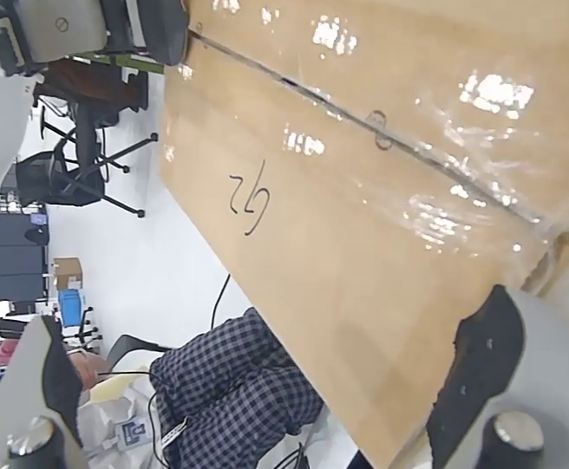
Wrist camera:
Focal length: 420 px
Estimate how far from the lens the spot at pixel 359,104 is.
16.6 cm
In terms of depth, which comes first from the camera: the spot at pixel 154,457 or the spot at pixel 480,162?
The spot at pixel 480,162
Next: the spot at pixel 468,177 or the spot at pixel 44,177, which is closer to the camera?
The spot at pixel 468,177
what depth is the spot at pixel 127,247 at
317.3 cm
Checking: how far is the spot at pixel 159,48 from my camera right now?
30.1 cm
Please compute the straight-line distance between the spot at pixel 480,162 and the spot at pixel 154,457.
99.3 cm
